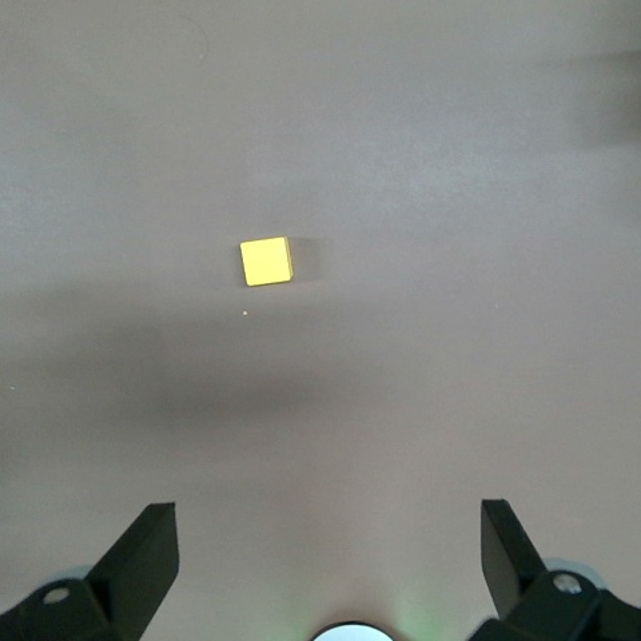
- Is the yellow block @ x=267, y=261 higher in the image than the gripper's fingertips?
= yes
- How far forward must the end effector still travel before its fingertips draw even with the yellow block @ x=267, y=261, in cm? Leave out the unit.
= 42.9
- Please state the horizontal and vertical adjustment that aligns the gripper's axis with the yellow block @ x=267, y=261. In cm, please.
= 9.3 left; 8.0 up
